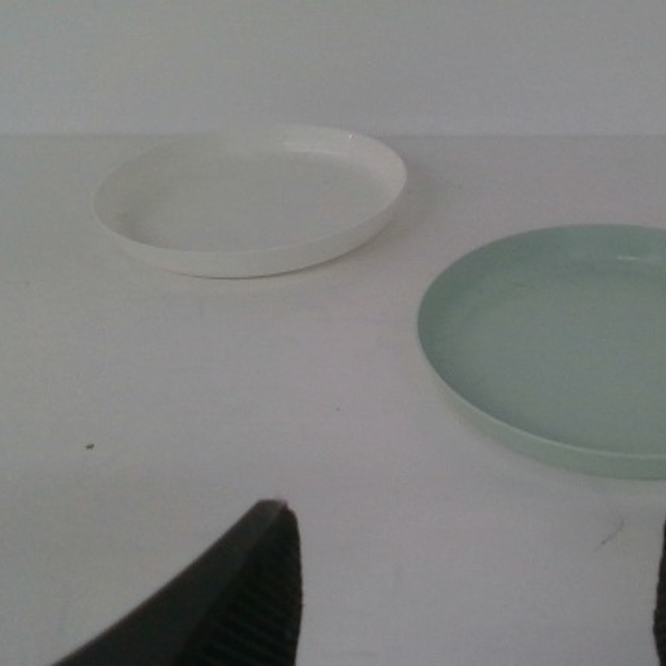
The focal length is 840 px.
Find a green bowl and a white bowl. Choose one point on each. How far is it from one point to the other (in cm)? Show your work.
Green bowl: at (628, 346), depth: about 40.1 cm
White bowl: at (256, 197), depth: about 54.1 cm
Offset across the image: about 22.9 cm
Depth offset = 54.1 - 40.1 = 14.0 cm
Straight-line distance = sqrt(offset across the image^2 + depth offset^2) = sqrt(22.9^2 + 14.0^2) = 26.8 cm
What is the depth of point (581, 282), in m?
0.447
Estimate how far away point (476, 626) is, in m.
0.278
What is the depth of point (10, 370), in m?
0.391
